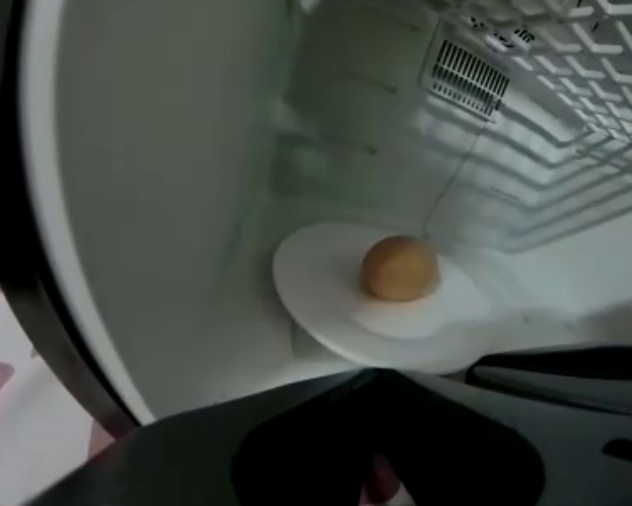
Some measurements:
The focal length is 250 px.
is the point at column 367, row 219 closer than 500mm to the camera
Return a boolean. true
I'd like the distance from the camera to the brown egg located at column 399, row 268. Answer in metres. around 0.145m
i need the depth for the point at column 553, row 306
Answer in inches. around 7.5in
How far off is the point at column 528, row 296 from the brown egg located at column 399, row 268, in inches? around 7.1in
